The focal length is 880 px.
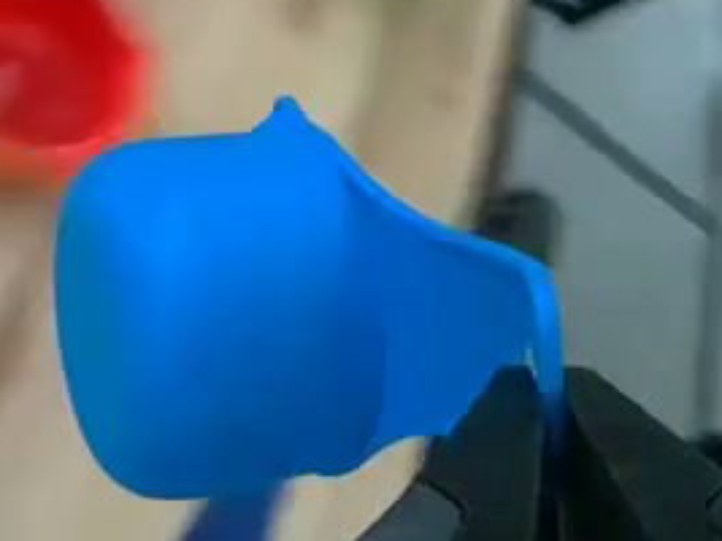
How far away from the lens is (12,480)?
36.5cm

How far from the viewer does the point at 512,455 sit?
7.8cm

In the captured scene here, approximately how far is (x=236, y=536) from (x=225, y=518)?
0.010 meters

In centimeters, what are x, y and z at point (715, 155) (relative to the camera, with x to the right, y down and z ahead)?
(100.3, -32.5, 237.2)

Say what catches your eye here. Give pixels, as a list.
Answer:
- bowl (239, 317)

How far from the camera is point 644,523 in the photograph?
0.217 ft

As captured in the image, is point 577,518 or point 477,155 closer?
point 577,518

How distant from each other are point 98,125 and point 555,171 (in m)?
1.655

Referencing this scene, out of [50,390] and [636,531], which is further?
[50,390]

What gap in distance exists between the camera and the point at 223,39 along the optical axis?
1.516ft

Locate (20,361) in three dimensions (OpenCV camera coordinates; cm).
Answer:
(-13.6, 3.7, 37.5)

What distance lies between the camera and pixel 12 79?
37.2 cm

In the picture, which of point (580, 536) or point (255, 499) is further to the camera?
point (255, 499)

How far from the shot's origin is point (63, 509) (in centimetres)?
37.3

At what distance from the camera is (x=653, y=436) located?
82mm

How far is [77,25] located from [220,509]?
0.714 feet

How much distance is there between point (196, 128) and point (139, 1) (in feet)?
0.216

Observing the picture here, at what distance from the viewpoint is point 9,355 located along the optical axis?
37.2 centimetres
